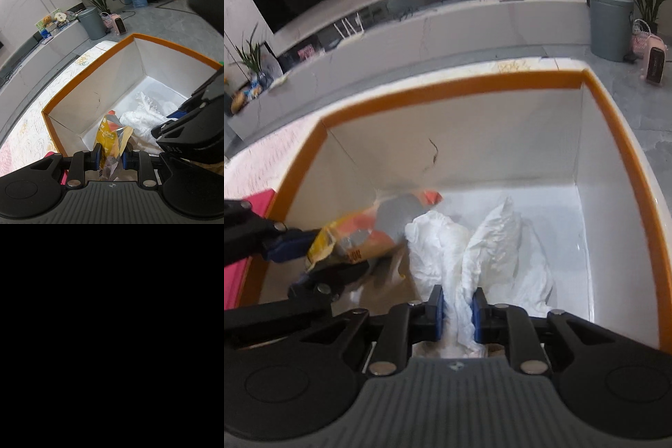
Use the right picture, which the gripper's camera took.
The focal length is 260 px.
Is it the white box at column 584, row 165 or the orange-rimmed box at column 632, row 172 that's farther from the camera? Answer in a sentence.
As for the white box at column 584, row 165 and the orange-rimmed box at column 632, row 172, the farther away is the white box.
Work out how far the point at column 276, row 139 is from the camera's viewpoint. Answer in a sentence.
The distance between the camera and the point at column 276, row 139 comes out to 0.482 meters.
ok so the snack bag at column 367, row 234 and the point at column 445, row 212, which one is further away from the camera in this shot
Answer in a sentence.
When the snack bag at column 367, row 234 and the point at column 445, row 212 are compared by camera distance, the farther is the point at column 445, row 212.
